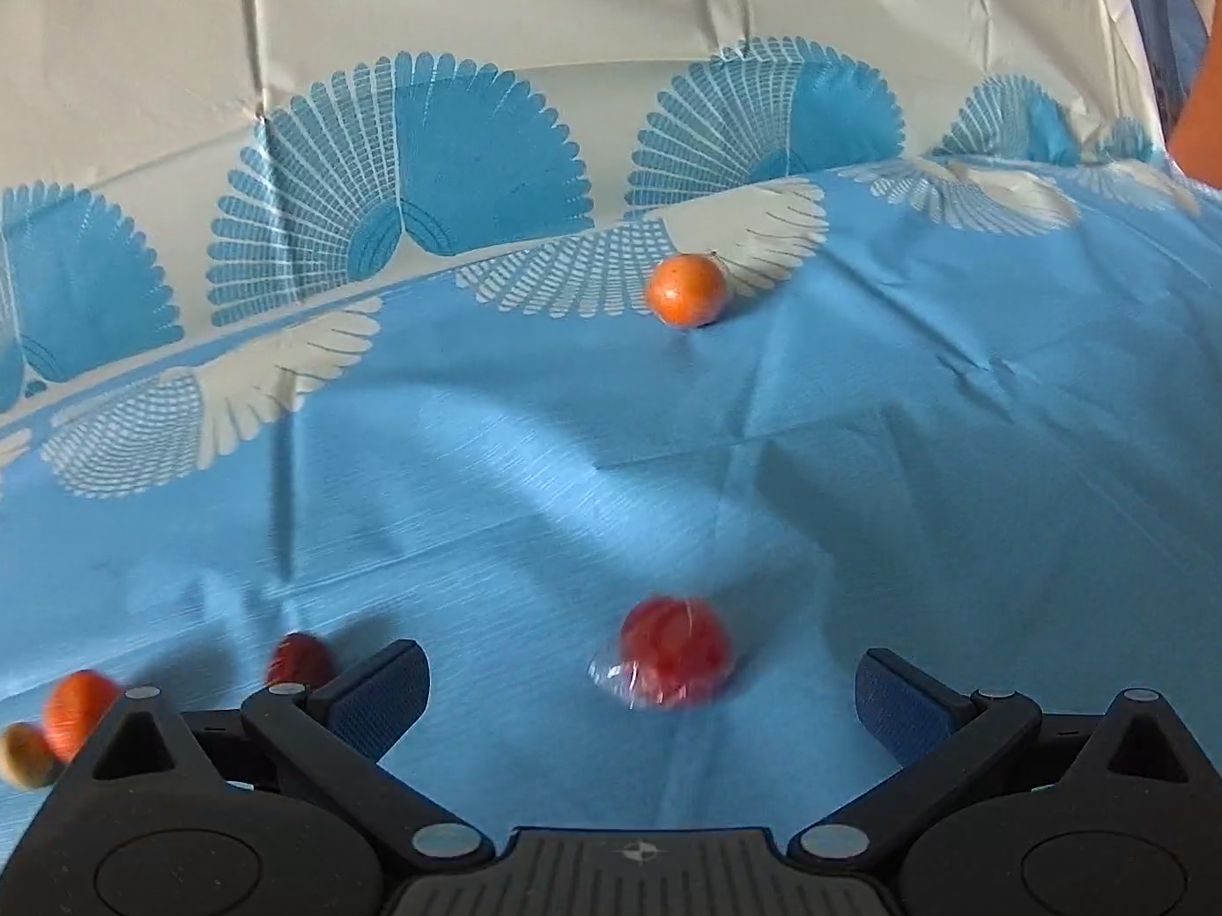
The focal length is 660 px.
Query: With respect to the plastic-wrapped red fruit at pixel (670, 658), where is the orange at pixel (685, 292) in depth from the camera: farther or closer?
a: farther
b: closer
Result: a: farther
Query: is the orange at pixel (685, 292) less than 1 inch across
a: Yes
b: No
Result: b: No
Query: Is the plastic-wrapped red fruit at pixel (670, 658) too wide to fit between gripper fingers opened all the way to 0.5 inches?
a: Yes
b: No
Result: a: Yes
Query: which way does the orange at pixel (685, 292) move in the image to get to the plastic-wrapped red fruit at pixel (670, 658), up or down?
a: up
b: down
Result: b: down
